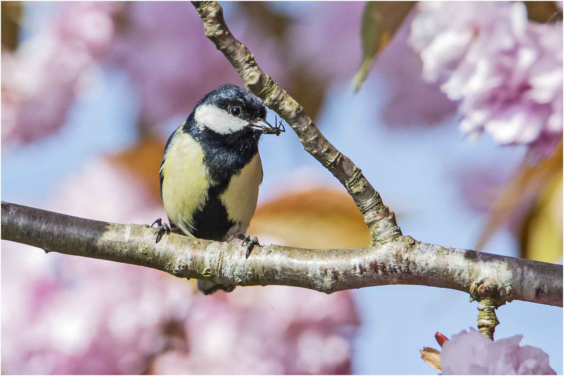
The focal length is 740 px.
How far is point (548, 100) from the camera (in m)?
0.26
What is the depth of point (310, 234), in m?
0.38
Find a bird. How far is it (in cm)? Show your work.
Position in the image: (215, 170)
Edges: (198, 288), (232, 85)
Apparent span = √((232 − 198)² + (288 − 85)²) = 206 px
Physical span ≈ 10.5 cm
Depth = focal length × physical span / apparent span = 740 × 10.5 / 206 = 37.7 cm
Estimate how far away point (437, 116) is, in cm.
40.0
